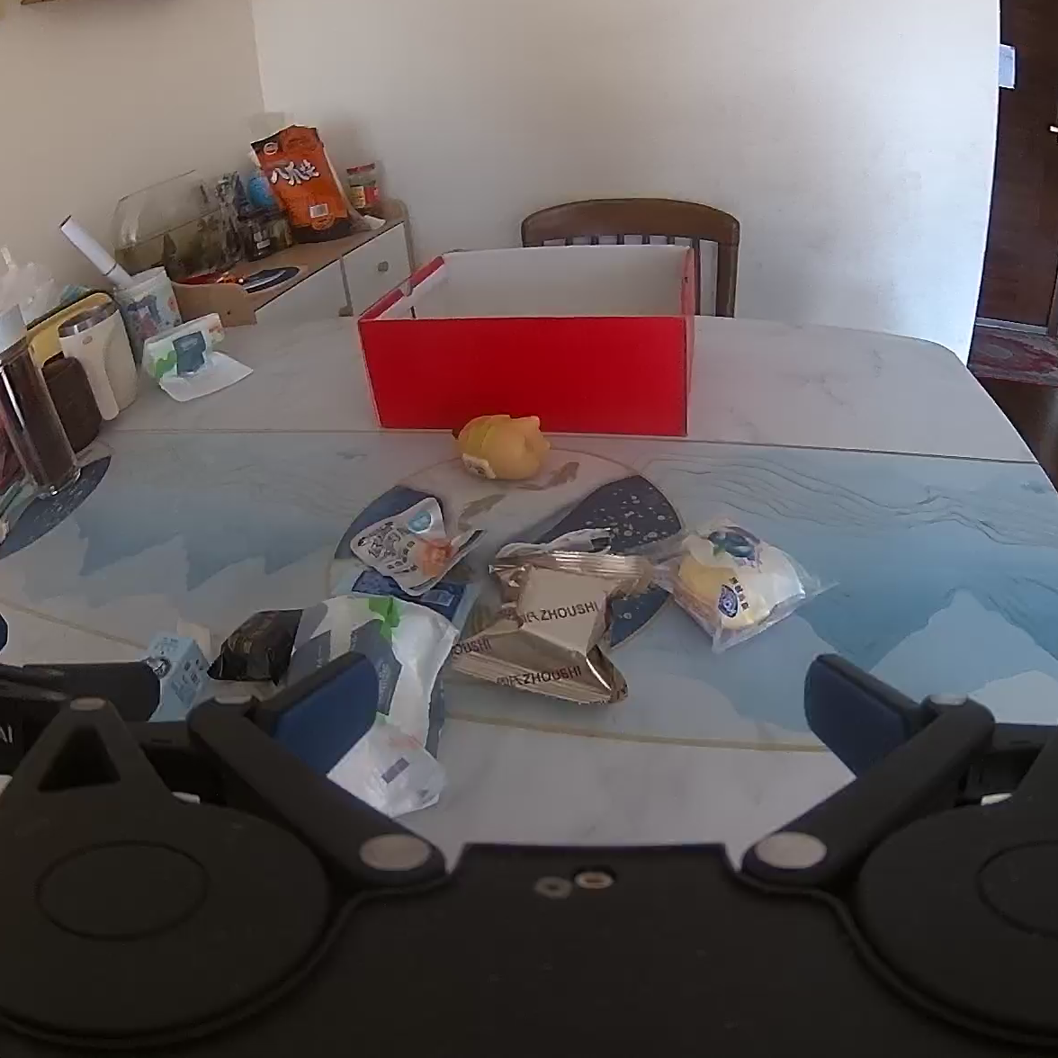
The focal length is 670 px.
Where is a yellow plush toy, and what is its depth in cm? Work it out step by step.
Pixel: (497, 446)
Opposite edges: (458, 446), (550, 446)
Apparent size = 550 - 458 = 92 px
Real size ~ 6.8 cm
Distance from the camera = focal length * real size / apparent size = 670 * 6.8 / 92 = 49.5 cm
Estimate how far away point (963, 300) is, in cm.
124.7
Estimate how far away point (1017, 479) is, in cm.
47.0
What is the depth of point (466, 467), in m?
0.488
